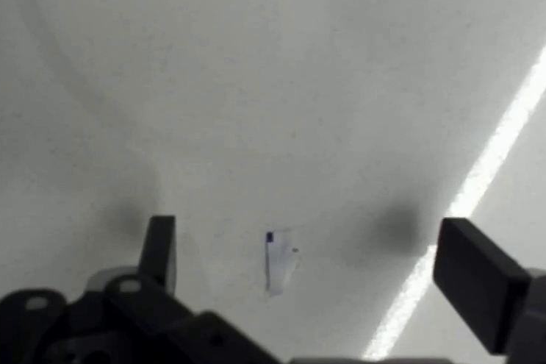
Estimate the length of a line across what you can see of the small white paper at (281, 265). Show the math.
True size ~ 2.2 cm
Opposite edges: (281, 229), (281, 293)
Size in the image = 293 - 229 = 64 px
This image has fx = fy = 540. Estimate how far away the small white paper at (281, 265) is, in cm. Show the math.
Depth = focal length * true size / size in the image = 540 * 2.2 / 64 = 18.6 cm
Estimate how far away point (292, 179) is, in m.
0.170
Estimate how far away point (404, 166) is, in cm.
16.9
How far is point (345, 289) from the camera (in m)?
0.177
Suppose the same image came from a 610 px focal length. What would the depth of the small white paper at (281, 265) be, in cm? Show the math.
Depth = focal length * true size / size in the image = 610 * 2.2 / 64 = 21.0 cm
